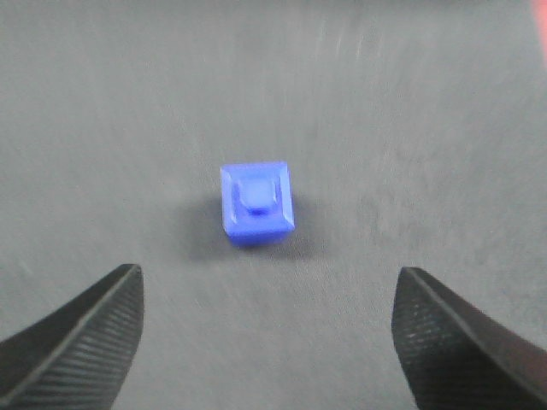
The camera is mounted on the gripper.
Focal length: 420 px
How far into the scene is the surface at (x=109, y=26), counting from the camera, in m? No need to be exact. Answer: 0.37 m
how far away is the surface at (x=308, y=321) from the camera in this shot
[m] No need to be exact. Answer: 0.34 m
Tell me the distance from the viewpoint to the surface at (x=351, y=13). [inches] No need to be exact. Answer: 15 in
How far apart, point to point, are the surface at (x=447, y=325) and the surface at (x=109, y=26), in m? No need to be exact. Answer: 0.38 m
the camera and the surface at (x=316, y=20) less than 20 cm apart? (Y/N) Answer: N
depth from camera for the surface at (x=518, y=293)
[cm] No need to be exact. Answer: 35 cm
